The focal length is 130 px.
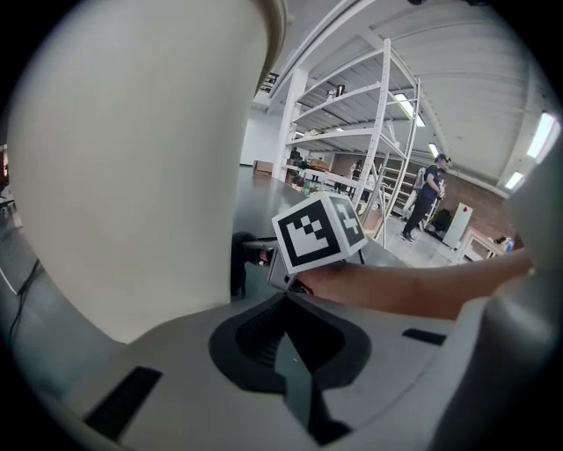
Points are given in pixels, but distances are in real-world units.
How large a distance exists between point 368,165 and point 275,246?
1020 mm

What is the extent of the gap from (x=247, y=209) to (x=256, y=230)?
0.263 metres

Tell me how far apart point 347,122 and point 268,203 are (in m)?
1.783

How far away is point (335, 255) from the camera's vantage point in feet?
0.366

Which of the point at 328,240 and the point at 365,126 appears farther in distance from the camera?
the point at 365,126

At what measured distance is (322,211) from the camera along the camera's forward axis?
11.9 cm

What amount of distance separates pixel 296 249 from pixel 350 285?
0.070 metres

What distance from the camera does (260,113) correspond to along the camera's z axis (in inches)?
174.58

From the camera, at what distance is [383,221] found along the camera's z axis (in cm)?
112.2

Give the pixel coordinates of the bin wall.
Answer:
(132,158)

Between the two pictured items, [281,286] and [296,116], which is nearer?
[281,286]

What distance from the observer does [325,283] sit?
0.141m

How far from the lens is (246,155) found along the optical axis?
5.160m

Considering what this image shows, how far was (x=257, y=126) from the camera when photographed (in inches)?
184.32

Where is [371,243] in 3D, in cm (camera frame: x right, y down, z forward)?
(53.9, 10.3, 71.9)

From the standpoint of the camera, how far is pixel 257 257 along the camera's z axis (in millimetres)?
190

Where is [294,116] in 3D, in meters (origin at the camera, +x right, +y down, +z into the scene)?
(0.208, -2.065, 2.070)
